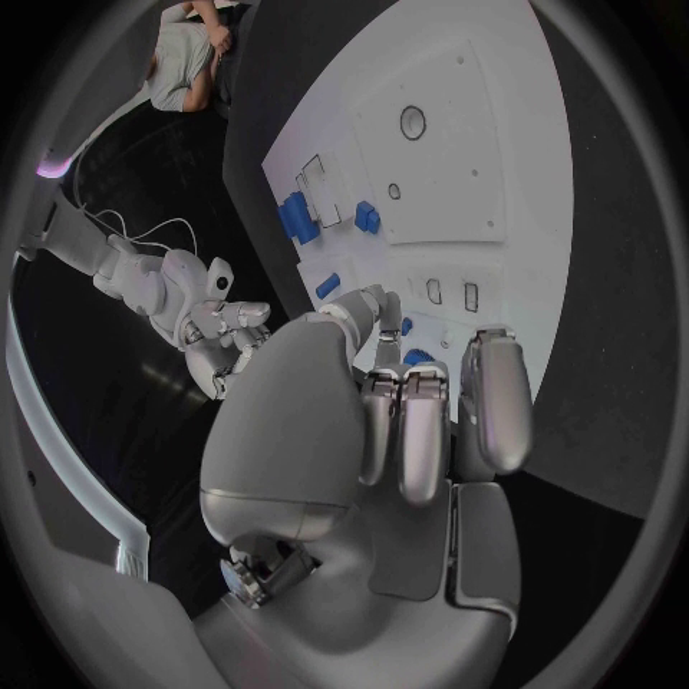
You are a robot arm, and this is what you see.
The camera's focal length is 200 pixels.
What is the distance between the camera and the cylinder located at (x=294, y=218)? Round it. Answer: 24 centimeters.
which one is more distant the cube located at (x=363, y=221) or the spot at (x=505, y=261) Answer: The cube located at (x=363, y=221), it's more distant.
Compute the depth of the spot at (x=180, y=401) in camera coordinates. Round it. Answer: It's roughly 87 centimeters from the lens.
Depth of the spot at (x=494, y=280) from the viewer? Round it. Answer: Around 12 centimeters.
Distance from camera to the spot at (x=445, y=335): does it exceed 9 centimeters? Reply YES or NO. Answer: YES.
